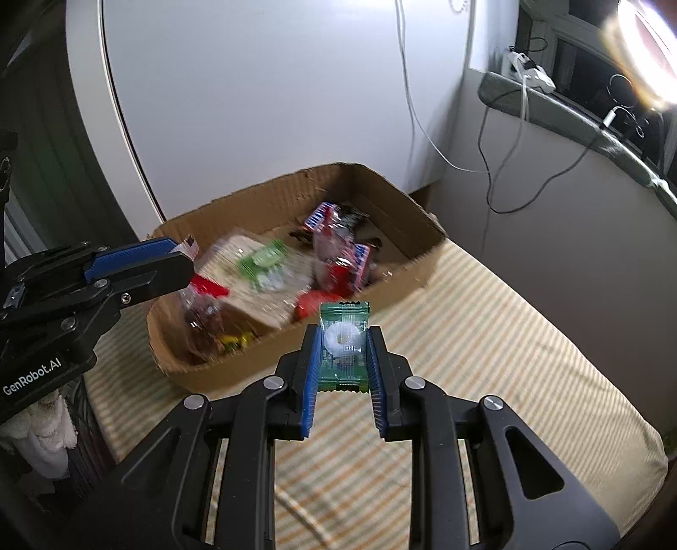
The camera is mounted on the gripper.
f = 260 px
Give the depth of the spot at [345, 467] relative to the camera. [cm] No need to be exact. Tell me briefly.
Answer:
The scene depth at the spot at [345, 467] is 15 centimetres.
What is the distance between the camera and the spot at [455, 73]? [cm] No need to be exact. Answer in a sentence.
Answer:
The z-distance from the camera to the spot at [455, 73] is 40 centimetres.
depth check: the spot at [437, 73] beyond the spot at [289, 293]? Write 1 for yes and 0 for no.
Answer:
1
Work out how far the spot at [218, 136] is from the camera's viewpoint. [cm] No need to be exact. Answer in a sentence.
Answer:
In camera coordinates, the spot at [218, 136] has a depth of 25 centimetres.
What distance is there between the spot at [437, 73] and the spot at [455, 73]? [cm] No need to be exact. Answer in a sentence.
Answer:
The distance separating the spot at [437, 73] and the spot at [455, 73] is roughly 7 centimetres.
